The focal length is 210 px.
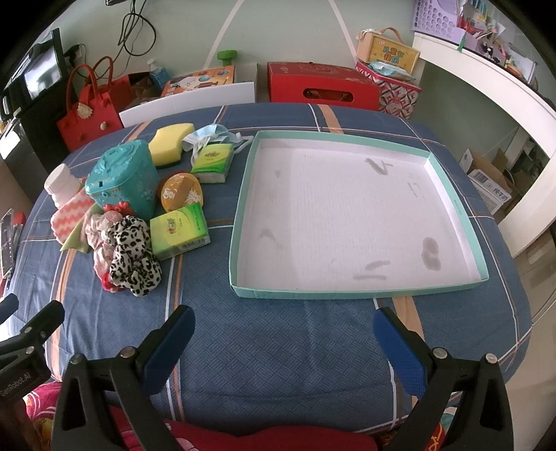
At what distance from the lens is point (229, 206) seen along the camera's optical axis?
24.6 cm

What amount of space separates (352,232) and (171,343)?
0.205 metres

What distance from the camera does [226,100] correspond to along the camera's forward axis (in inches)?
17.55

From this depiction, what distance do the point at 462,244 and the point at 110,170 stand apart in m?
0.452

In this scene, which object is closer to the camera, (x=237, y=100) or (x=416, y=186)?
(x=416, y=186)

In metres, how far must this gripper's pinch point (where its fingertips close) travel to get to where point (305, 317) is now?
0.064

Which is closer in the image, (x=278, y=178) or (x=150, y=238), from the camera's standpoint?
(x=150, y=238)

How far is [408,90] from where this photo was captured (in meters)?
0.496

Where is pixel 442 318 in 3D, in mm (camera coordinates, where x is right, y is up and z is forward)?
(175, -81, 175)

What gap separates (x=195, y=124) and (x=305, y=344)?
1.423ft

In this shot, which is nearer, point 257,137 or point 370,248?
point 370,248

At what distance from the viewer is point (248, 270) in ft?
0.673

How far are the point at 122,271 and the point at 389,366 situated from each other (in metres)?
0.260

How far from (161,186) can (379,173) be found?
309 millimetres

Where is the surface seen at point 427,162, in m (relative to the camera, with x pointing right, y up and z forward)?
(0.253, 0.143, 0.289)

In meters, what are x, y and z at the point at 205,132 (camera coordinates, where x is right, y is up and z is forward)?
(-0.117, 0.173, 0.283)

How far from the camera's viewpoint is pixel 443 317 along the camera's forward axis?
0.575ft

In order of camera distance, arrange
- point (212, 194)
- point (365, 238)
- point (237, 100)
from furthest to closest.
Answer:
point (237, 100) > point (212, 194) > point (365, 238)

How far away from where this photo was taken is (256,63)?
57.6 cm

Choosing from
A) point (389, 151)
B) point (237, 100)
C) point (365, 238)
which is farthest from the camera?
point (237, 100)

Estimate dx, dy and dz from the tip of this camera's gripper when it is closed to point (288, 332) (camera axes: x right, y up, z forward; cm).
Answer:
(0.5, -4.0, 4.6)

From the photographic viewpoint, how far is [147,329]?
0.168m

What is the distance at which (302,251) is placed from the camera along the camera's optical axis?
21.6 centimetres

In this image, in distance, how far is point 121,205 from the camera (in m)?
0.197

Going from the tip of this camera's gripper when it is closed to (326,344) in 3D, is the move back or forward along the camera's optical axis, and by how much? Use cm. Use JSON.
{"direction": "forward", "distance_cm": 4.0}

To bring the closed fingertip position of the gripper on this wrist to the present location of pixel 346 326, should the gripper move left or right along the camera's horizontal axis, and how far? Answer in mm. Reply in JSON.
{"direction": "right", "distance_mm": 58}

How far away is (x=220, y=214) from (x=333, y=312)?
0.536ft
